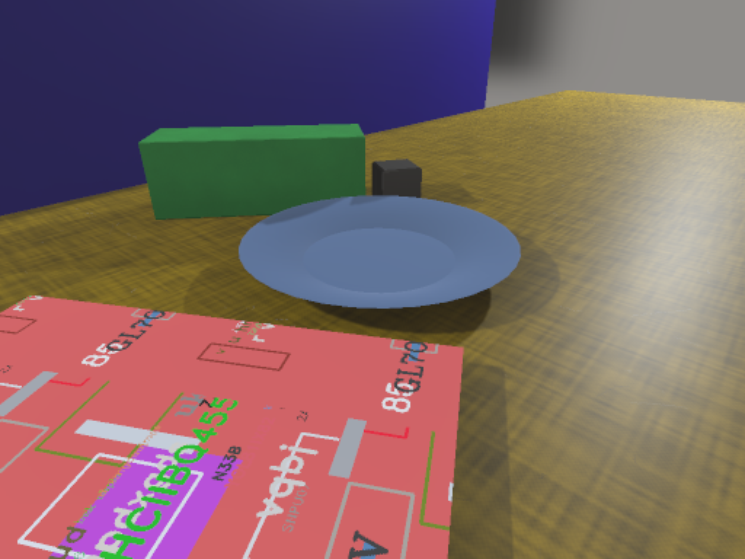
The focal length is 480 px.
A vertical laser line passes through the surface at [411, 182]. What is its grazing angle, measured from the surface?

around 0 deg

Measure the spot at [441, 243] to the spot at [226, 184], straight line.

around 0.172 m

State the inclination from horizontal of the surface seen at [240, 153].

around 90 deg

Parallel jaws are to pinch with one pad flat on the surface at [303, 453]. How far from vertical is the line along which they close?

around 0 deg

